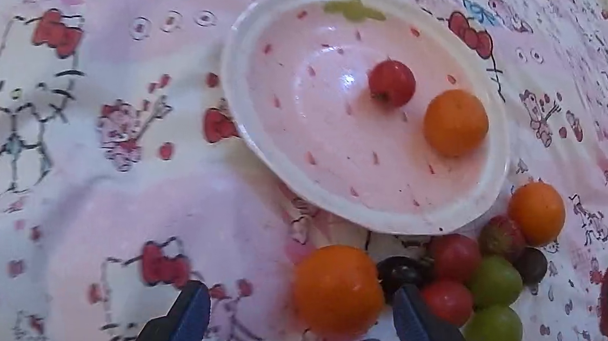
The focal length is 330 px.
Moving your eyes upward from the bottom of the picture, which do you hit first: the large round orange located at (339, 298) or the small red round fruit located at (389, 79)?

the large round orange

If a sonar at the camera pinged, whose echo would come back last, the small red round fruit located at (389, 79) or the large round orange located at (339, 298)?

the small red round fruit

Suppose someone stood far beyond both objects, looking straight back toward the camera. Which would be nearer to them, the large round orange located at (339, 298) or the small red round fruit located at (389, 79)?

the small red round fruit

